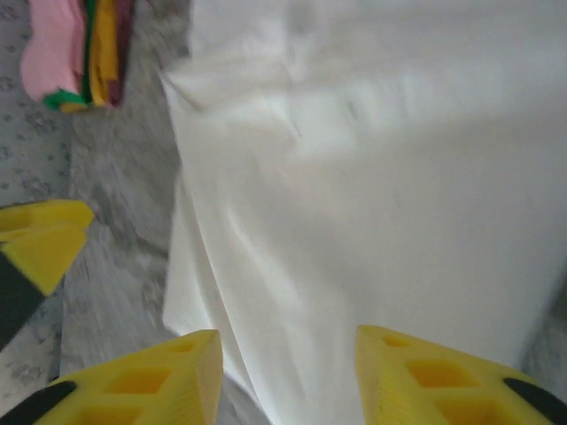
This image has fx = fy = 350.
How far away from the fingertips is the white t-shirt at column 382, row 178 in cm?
About 11.7 cm.
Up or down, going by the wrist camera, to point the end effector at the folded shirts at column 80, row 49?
Up.
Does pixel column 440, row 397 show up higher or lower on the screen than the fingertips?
Lower.
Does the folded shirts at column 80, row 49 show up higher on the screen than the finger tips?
Yes.
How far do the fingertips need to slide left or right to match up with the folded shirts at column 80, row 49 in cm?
23.6 cm left.
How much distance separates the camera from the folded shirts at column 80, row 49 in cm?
About 39.6 cm.
